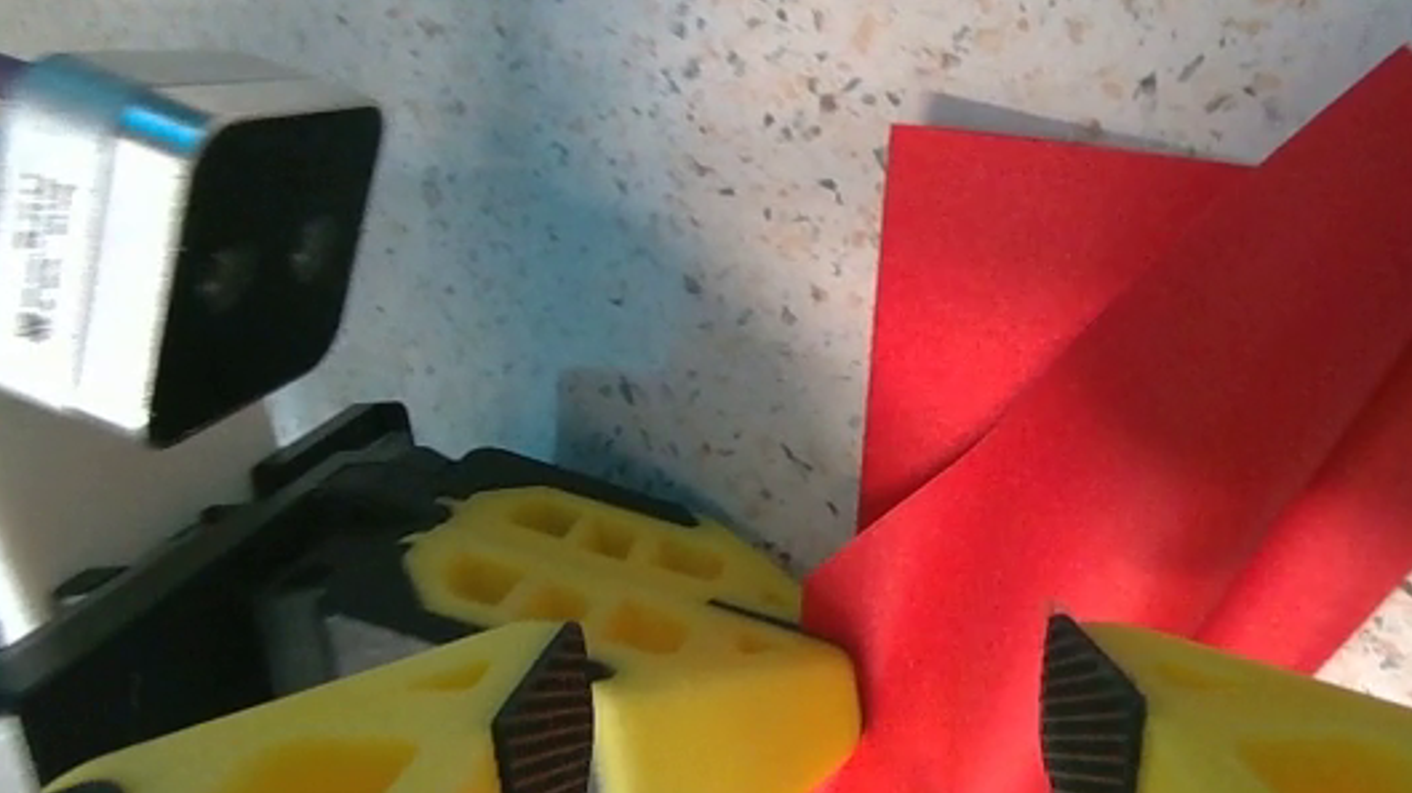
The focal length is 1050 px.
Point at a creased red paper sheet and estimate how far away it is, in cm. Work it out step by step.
Position in the image: (1122, 489)
Edge pixels: (1004, 414), (1229, 581)
Size in pixels = sqrt((1229 - 1004)**2 + (581 - 414)**2) = 280 px
Physical size ~ 3.2 cm
Depth = focal length * physical size / size in pixels = 1050 * 3.2 / 280 = 12.0 cm
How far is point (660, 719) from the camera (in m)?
0.125
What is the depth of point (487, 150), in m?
0.209
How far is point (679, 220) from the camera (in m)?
0.175
